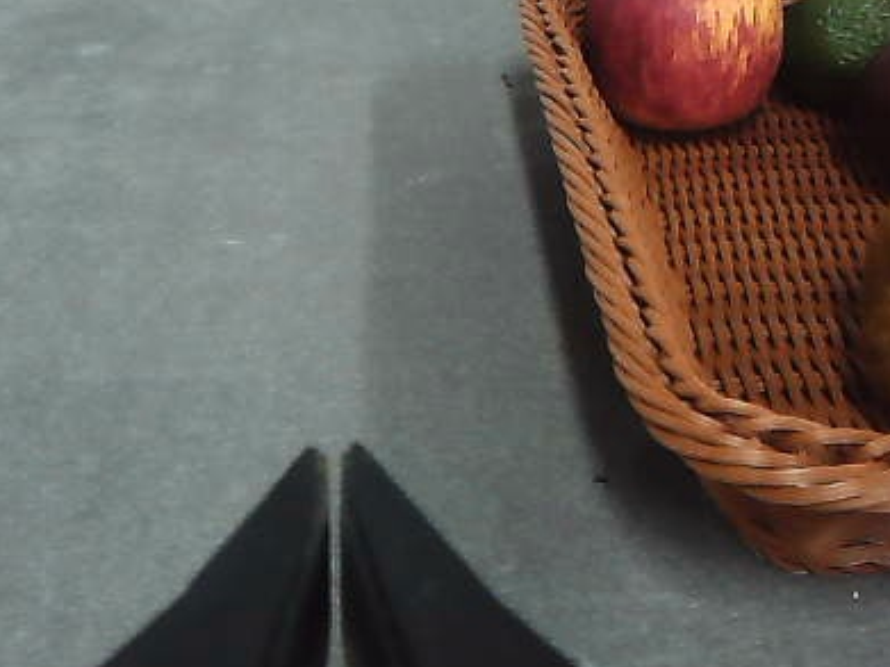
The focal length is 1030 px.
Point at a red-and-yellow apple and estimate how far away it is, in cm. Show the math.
Location: (686, 12)
Edges: (588, 33), (781, 33)
Size in pixels = 781 - 588 = 193 px
Real size ≈ 6.6 cm
Distance = focal length · real size / size in pixels = 1030 · 6.6 / 193 = 35.2 cm
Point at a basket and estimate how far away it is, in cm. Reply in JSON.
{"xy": [720, 237], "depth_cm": 33.8}
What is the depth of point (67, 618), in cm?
24.6
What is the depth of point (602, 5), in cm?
38.3
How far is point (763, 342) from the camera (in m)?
0.30
